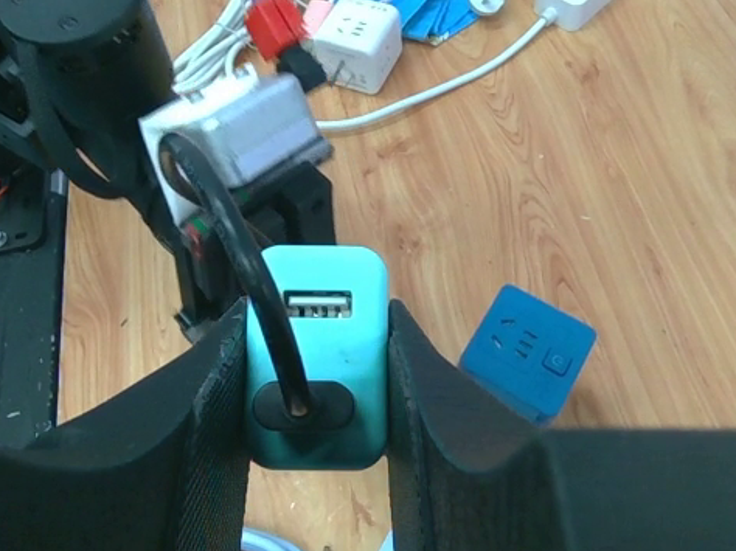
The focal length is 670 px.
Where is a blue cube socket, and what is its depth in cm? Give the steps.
Location: (531, 345)
Edges: (478, 329), (574, 380)
Size in the image = √((574 - 478)² + (380 - 329)²) = 109 px
True size ≈ 5.8 cm
Depth = focal length · true size / size in the image = 670 · 5.8 / 109 = 35.7 cm
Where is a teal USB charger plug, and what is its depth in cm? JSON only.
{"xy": [329, 277], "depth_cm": 12.0}
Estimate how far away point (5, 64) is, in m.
0.337
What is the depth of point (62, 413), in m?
0.478
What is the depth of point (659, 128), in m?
0.538
